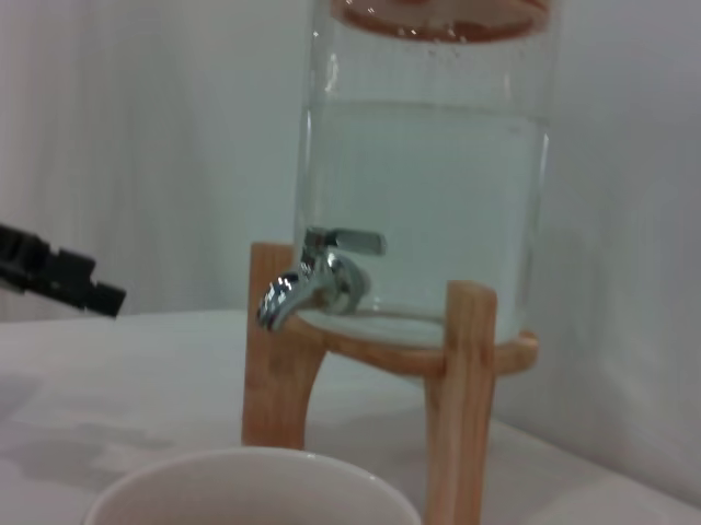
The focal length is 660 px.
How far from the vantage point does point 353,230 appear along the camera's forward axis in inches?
14.48

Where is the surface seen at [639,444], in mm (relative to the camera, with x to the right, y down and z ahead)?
(202, 129, 481)

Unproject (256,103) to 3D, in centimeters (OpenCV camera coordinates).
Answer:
(-12.6, -20.3, 83.1)

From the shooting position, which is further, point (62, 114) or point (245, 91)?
point (62, 114)

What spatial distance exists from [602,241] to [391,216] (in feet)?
0.69

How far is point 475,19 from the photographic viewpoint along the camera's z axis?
1.156ft

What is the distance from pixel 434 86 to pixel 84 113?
41.86 inches

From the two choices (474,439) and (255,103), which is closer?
(474,439)

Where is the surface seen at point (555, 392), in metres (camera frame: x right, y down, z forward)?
(0.158, 0.101, 0.533)

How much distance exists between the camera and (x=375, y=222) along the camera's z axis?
0.37 metres

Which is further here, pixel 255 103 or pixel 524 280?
pixel 255 103

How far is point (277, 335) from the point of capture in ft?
1.47

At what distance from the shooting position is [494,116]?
36.2 cm

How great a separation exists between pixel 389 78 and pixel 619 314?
0.26 m

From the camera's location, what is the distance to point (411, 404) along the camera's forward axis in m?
0.60

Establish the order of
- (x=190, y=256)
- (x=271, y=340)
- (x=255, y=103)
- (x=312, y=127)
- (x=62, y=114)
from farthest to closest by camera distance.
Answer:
(x=62, y=114)
(x=190, y=256)
(x=255, y=103)
(x=271, y=340)
(x=312, y=127)

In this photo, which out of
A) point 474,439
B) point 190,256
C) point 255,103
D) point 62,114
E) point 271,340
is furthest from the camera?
point 62,114

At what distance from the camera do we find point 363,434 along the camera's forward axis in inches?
20.48

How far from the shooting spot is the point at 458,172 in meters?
0.36

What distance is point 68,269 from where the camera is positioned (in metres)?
0.38

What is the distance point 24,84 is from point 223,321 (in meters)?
1.00

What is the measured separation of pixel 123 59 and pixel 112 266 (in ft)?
1.16

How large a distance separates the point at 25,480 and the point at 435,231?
11.37 inches
